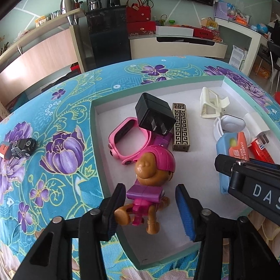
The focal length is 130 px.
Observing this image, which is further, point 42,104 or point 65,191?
point 42,104

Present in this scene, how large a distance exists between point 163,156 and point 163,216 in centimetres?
6.4

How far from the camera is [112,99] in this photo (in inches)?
8.23

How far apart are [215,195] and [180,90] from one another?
195 millimetres

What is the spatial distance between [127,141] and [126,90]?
0.291 feet

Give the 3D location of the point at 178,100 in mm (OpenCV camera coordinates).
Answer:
(68, -73, 223)

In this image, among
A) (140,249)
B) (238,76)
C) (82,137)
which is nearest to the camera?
(140,249)

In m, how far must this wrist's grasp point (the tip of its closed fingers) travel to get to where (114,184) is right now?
0.04

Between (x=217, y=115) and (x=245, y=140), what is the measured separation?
2.86 inches

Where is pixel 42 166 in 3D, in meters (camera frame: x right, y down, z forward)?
(-0.159, 0.039, 0.168)

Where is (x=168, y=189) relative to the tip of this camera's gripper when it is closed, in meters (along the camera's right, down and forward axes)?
(0.022, 0.008, 0.009)

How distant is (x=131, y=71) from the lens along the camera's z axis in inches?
11.61

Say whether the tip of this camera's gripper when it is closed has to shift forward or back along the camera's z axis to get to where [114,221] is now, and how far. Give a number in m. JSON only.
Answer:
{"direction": "back", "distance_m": 0.051}

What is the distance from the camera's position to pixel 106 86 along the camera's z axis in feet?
0.87

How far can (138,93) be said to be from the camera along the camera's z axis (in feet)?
0.71

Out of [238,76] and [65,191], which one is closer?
[65,191]

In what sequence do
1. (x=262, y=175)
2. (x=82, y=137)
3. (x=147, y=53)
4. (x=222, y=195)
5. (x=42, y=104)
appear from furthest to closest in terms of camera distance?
(x=147, y=53) > (x=42, y=104) > (x=82, y=137) > (x=222, y=195) > (x=262, y=175)

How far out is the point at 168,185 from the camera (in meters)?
0.14

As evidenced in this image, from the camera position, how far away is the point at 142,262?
0.293ft

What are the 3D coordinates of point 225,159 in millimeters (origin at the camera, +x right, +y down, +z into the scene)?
(81, 17, 107)

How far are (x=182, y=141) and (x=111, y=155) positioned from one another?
0.284ft

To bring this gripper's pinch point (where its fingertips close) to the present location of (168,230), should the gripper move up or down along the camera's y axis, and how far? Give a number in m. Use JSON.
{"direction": "down", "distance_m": 0.045}

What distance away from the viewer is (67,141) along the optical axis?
7.64 inches

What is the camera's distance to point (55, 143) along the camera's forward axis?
194 mm

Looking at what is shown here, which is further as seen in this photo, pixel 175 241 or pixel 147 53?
pixel 147 53

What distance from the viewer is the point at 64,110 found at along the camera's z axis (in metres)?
0.24

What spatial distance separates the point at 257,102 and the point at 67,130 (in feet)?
1.38
